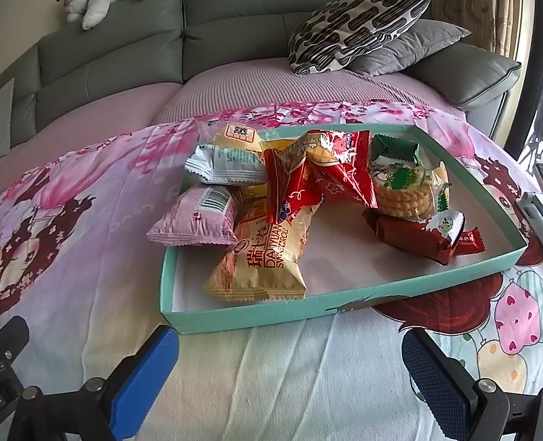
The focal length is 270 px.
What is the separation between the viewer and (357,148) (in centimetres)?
18.0

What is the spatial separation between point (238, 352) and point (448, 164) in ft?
0.962

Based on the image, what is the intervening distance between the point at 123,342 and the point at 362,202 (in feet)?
0.628

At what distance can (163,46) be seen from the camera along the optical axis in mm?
849

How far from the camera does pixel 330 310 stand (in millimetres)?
158

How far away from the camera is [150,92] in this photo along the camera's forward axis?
76.5cm

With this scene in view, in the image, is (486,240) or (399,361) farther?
(486,240)

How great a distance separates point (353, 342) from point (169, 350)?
0.110m

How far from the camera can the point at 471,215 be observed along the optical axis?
8.56 inches

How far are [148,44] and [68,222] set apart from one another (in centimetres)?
94.4

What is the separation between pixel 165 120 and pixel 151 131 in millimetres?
86

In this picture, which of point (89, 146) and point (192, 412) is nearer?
point (192, 412)

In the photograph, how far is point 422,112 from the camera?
0.430 m

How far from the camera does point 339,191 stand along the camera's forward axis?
6.69 inches

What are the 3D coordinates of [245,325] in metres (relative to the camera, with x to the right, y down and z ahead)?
(-0.017, 0.065, 0.158)

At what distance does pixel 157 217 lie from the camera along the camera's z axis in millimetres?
255

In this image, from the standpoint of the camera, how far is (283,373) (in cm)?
13.8

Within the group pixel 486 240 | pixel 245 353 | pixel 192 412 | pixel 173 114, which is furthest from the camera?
pixel 173 114

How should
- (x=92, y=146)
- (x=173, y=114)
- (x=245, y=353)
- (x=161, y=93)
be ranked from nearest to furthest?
1. (x=245, y=353)
2. (x=92, y=146)
3. (x=173, y=114)
4. (x=161, y=93)

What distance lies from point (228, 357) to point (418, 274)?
5.85 inches

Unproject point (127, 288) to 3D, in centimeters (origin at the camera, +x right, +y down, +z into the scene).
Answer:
(-11.9, 5.3, 19.3)

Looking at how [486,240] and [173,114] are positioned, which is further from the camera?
[173,114]

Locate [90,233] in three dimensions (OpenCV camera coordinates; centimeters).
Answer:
(-20.2, 0.9, 25.1)
